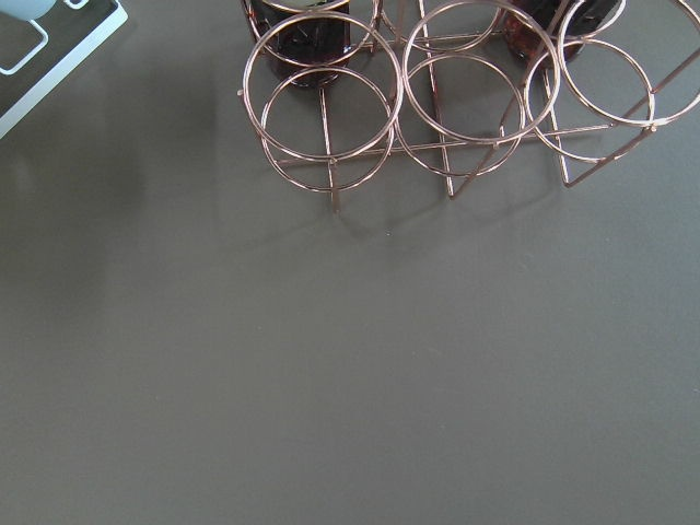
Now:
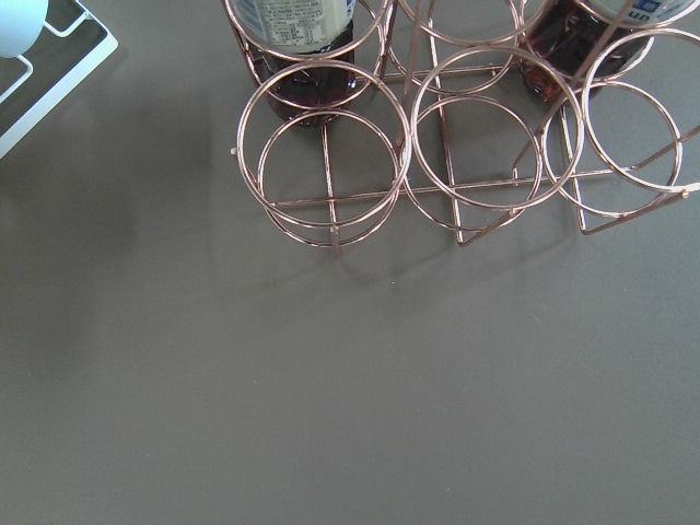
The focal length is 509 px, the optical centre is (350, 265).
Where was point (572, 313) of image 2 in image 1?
[557, 261]
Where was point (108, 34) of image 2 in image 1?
[119, 6]
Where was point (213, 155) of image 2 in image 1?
[218, 118]
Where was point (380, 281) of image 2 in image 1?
[376, 233]
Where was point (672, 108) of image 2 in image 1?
[647, 71]
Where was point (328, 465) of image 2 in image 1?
[329, 404]
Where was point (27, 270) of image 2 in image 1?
[43, 226]
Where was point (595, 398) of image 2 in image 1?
[580, 340]
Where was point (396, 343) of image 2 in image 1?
[392, 291]
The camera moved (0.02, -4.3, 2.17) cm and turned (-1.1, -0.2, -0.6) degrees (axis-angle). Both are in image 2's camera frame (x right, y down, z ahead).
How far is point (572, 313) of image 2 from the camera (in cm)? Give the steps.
Match in image 1: (557, 261)
Lens distortion: small
With the camera's turn undone = (557, 261) rotated by (1.1, 0.2, 0.6) degrees = (559, 253)
Shift in y = 253 - 313 = -60 px
Pixels from centre = 253 - 265 = -12 px
Depth = (focal length × move down - pixels from centre × move ahead) / shift = (509 × (-4.3) - (-12) × 2.17) / (-60) = (-2188.7 - (-26.04)) / (-60) = -2162.66 / (-60) = 36.0 cm
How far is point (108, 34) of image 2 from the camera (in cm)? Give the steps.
Match in image 1: (119, 6)
Lens distortion: small
With the camera's turn undone = (119, 6) rotated by (1.1, 0.2, 0.6) degrees = (122, -8)
Shift in y = -8 - 34 = -42 px
Pixels from centre = -8 - 265 = -273 px
Depth = (focal length × move down - pixels from centre × move ahead) / shift = (509 × (-4.3) - (-273) × 2.17) / (-42) = (-2188.7 - (-592.41)) / (-42) = -1596.29 / (-42) = 38.0 cm
